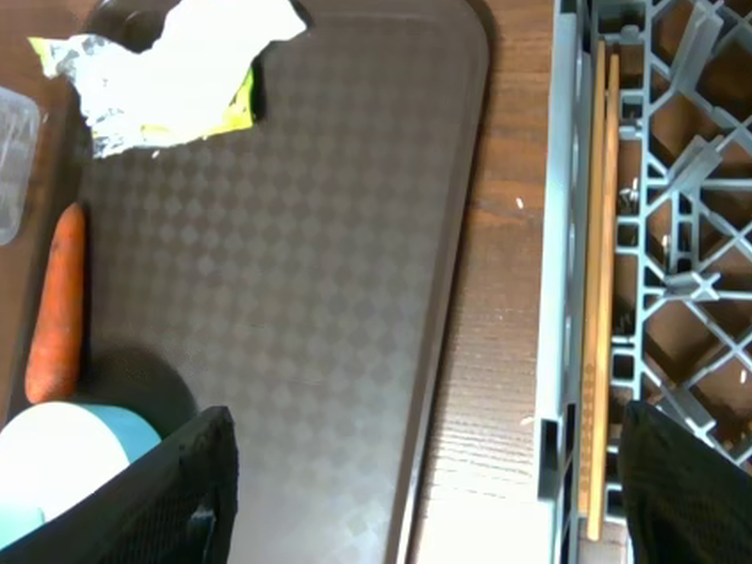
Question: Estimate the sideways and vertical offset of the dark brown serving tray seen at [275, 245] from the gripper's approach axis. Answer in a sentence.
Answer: The gripper should go 9.9 cm to the left and 8.3 cm down.

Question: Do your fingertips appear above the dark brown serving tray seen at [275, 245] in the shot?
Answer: No.

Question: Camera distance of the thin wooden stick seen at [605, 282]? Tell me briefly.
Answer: 28.5 cm.

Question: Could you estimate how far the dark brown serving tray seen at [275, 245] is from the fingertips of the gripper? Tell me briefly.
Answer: About 29.0 cm straight-line.

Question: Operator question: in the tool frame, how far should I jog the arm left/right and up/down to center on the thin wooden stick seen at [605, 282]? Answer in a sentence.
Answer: In the gripper frame, pointing the fingers straight at the thin wooden stick seen at [605, 282] calls for a shift of 8.6 cm to the right and 6.6 cm down.

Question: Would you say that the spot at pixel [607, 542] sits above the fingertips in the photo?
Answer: No.

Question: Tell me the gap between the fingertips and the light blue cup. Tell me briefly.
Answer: roughly 36.8 cm

